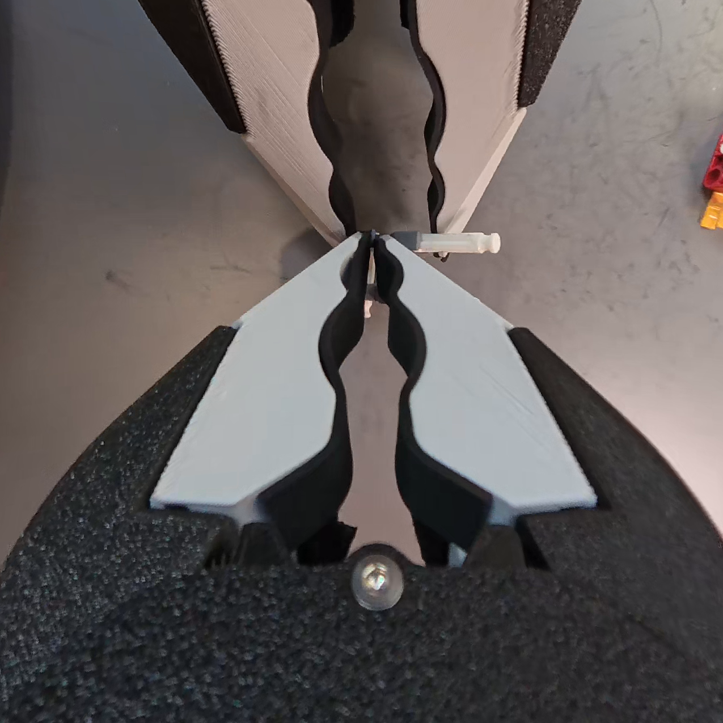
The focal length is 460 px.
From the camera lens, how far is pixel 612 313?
193 millimetres

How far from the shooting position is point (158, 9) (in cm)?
8.9

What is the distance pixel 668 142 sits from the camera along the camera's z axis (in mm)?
170

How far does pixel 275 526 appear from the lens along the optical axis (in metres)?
0.07

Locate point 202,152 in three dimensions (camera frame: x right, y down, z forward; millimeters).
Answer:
(-58, -78, 160)

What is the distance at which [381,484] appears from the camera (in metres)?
0.21

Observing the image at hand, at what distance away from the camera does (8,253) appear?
167mm

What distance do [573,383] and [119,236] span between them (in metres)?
0.16

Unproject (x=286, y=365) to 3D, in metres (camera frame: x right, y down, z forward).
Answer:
(-0.014, 0.000, 0.089)

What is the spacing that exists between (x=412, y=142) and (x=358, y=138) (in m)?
0.02

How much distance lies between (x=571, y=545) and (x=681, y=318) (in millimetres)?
181

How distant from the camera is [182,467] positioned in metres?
0.07

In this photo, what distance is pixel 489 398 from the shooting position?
0.268ft

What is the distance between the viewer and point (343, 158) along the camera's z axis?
0.539 ft

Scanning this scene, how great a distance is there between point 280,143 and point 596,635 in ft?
0.39

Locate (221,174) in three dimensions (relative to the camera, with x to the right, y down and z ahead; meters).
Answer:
(-0.052, -0.071, 0.163)

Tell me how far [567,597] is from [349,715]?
26mm
